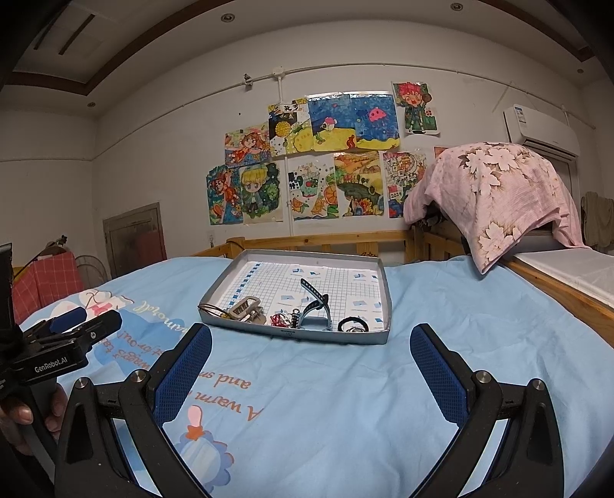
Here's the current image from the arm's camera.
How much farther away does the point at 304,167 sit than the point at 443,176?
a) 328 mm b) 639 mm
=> b
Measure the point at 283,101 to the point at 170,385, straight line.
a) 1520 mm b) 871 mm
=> a
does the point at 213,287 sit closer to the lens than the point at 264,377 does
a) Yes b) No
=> b
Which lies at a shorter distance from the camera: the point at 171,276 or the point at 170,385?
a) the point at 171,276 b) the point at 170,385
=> b
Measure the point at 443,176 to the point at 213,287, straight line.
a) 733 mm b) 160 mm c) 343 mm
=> a
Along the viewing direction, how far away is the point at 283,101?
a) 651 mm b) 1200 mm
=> b
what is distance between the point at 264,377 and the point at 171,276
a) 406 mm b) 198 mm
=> a
